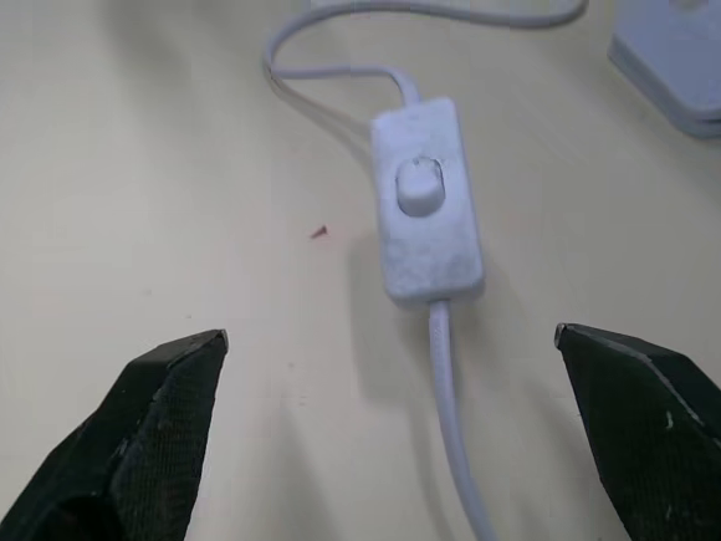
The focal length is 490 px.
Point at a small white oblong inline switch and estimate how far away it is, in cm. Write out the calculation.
Location: (420, 183)
Opposite edges: (397, 187), (444, 187)
Span in the image = 444 - 397 = 47 px
Real span: about 1.2 cm
Distance from the camera = focal length * real span / span in the image = 490 * 1.2 / 47 = 12.5 cm
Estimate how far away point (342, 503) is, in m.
0.137
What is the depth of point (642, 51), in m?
0.227
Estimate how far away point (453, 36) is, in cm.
24.7
